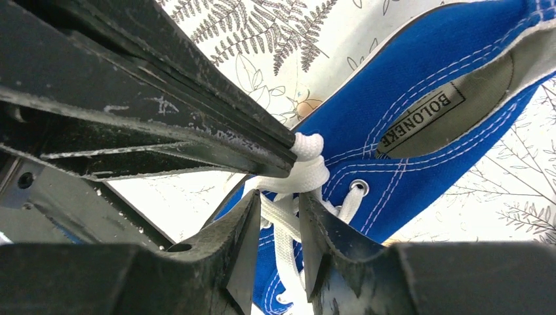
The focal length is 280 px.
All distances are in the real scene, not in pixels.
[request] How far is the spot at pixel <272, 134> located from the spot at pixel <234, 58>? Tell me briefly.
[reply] Around 11.0 centimeters.
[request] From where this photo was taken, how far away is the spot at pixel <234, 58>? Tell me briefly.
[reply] About 18.6 centimeters from the camera.
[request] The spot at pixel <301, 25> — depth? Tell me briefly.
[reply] 17.1 centimeters from the camera.
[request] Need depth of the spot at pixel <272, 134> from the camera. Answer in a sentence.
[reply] The camera is 9.8 centimeters from the spot at pixel <272, 134>.
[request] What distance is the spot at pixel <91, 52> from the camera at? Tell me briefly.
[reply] Looks like 6.1 centimeters.
